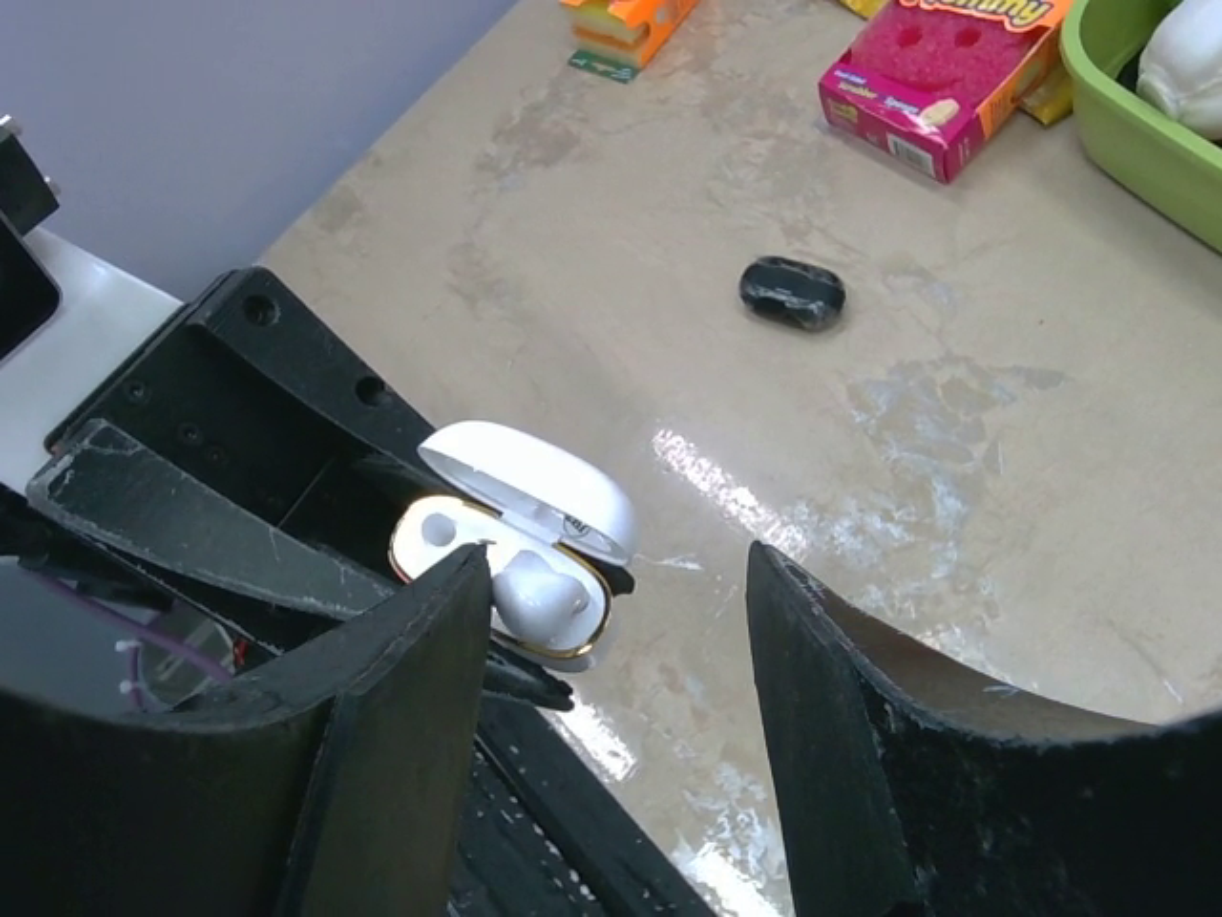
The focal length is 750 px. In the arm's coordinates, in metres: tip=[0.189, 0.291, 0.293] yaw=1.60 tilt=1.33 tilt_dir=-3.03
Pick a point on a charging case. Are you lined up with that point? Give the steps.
Charging case: at (545, 514)
Where the gripper would land if it went straight down: (619, 560)
Error right in the image ≈ -0.019 m
Error up in the image ≈ 0.015 m
Image right, in the arm's axes = (cos(yaw), sin(yaw)) = (cos(1.60), sin(1.60)) = (-0.029, 1.000)
Image up, in the arm's axes = (-sin(yaw), cos(yaw)) = (-1.000, -0.029)
Move = error right × image right + error up × image up = -0.019 × (-0.029, 1.000) + 0.015 × (-1.000, -0.029) = (-0.014, -0.019) m
New position = tip + move = (0.189, 0.291) + (-0.014, -0.019) = (0.175, 0.272) m
Length of the move = √((-0.014)² + (-0.019)²) = 0.024 m
Lined up (within 0.02 m)? 0.024 ≥ 0.02, so no
